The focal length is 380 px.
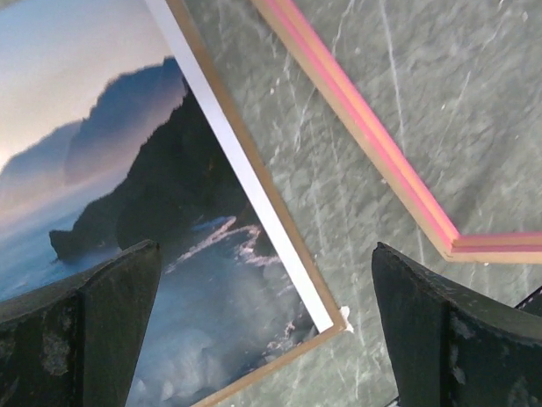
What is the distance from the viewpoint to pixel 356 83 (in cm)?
37.0

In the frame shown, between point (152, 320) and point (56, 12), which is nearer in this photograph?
point (56, 12)

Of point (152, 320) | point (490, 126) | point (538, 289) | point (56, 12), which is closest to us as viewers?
point (56, 12)

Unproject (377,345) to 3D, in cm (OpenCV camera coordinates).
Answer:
(11.9, 15.8, 41.8)

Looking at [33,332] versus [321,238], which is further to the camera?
[321,238]

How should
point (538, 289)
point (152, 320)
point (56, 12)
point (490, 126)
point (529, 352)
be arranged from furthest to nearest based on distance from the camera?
point (538, 289) → point (490, 126) → point (152, 320) → point (56, 12) → point (529, 352)

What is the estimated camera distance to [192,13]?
33.7cm

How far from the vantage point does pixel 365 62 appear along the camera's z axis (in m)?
0.368

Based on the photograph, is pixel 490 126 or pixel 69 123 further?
pixel 490 126

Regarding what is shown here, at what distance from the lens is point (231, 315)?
380 millimetres

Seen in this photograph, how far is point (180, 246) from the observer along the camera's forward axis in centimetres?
36.3

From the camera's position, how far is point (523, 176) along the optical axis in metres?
0.414

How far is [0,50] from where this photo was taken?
1.037 ft

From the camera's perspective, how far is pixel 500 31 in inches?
15.16

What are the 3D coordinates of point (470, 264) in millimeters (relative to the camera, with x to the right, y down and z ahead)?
(225, 68, 420)

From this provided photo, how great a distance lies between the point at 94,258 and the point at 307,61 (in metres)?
0.267

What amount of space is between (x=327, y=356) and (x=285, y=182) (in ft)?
0.644

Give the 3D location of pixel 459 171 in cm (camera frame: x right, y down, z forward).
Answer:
(20.3, -3.4, 40.1)

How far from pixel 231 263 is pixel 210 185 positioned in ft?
0.260

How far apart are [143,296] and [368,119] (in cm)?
28.7

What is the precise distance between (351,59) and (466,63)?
0.125 m

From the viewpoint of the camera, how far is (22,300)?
0.293 feet

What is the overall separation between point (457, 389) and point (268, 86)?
32.0 cm
